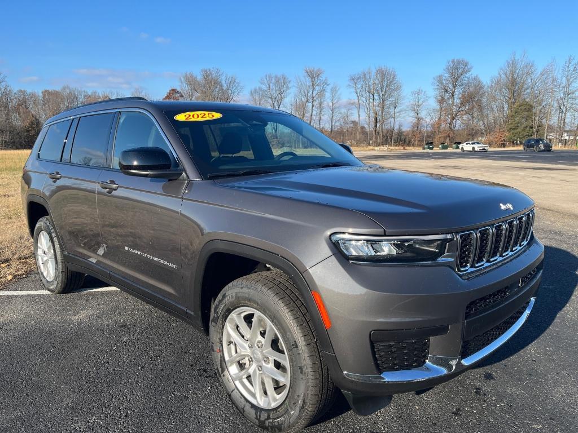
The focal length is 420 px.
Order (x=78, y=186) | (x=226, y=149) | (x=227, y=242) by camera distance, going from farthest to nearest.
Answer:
(x=78, y=186), (x=226, y=149), (x=227, y=242)

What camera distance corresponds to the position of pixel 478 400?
2.55m

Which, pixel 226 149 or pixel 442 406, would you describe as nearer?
pixel 442 406

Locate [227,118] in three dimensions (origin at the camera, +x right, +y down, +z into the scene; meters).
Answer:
(-0.49, -0.78, 3.32)

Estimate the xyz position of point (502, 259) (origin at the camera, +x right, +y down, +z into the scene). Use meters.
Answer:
(1.17, 0.24, 2.30)

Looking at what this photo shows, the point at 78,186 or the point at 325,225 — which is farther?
the point at 78,186

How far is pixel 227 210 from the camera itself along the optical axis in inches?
93.2

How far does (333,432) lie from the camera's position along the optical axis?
2293 millimetres

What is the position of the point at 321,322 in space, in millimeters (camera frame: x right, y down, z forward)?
(150, 493, 1948)

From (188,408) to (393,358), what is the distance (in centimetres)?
132

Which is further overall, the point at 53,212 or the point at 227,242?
the point at 53,212

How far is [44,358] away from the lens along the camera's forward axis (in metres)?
3.13

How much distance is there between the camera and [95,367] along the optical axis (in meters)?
2.99

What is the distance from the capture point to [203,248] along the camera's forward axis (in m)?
2.45

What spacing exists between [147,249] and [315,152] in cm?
156

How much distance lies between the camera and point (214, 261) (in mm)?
2520

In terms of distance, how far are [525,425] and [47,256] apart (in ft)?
14.7

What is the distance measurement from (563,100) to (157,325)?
89.5 metres

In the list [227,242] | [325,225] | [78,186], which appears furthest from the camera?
[78,186]

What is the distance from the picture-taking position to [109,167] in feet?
11.1

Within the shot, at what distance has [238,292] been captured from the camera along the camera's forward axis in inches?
89.5

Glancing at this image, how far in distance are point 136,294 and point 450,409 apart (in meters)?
2.29

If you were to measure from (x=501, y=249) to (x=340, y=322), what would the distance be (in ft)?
3.44
